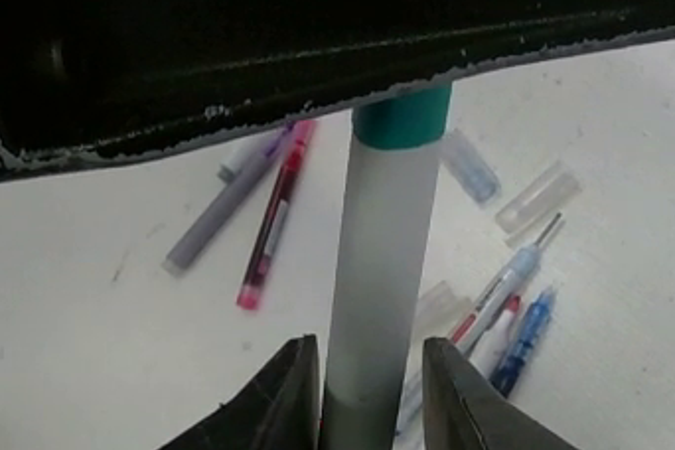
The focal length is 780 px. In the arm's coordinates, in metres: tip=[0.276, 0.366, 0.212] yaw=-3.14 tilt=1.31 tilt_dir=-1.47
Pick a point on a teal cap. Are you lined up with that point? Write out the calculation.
Teal cap: pixel (405, 117)
Spot straight below the gripper: (367, 320)
Error right in the image ≈ 0.026 m
Error up in the image ≈ 0.007 m
Image right, in the arm's axes = (cos(yaw), sin(yaw)) = (cos(-3.14), sin(-3.14)) = (-1.000, -0.002)
Image up, in the arm's axes = (-sin(yaw), cos(yaw)) = (0.002, -1.000)
Move = error right · image right + error up · image up = 0.026 · (-1.000, -0.002) + 0.007 · (0.002, -1.000) = (-0.026, -0.007) m
New position = tip + move = (0.276, 0.366) + (-0.026, -0.007) = (0.250, 0.359) m
Length of the move = √((-0.026)² + (-0.007)²) = 0.027 m
Lined up (within 0.02 m)? 0.027 ≥ 0.02, so no
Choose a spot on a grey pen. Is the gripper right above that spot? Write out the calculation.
Grey pen: pixel (220, 212)
Spot straight below the gripper: (367, 320)
Error right in the image ≈ -0.155 m
Error up in the image ≈ 0.131 m
Image right, in the arm's axes = (cos(yaw), sin(yaw)) = (cos(-3.14), sin(-3.14)) = (-1.000, -0.002)
Image up, in the arm's axes = (-sin(yaw), cos(yaw)) = (0.002, -1.000)
Move = error right · image right + error up · image up = -0.155 · (-1.000, -0.002) + 0.131 · (0.002, -1.000) = (0.155, -0.131) m
New position = tip + move = (0.276, 0.366) + (0.155, -0.131) = (0.431, 0.235) m
Length of the move = √(0.155² + (-0.131)²) = 0.203 m
Lined up (within 0.02 m)? 0.203 ≥ 0.02, so no
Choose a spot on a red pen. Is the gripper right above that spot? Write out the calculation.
Red pen: pixel (275, 212)
Spot straight below the gripper: (367, 320)
Error right in the image ≈ -0.122 m
Error up in the image ≈ 0.125 m
Image right, in the arm's axes = (cos(yaw), sin(yaw)) = (cos(-3.14), sin(-3.14)) = (-1.000, -0.002)
Image up, in the arm's axes = (-sin(yaw), cos(yaw)) = (0.002, -1.000)
Move = error right · image right + error up · image up = -0.122 · (-1.000, -0.002) + 0.125 · (0.002, -1.000) = (0.122, -0.125) m
New position = tip + move = (0.276, 0.366) + (0.122, -0.125) = (0.398, 0.241) m
Length of the move = √(0.122² + (-0.125)²) = 0.175 m
Lined up (within 0.02 m)? 0.175 ≥ 0.02, so no
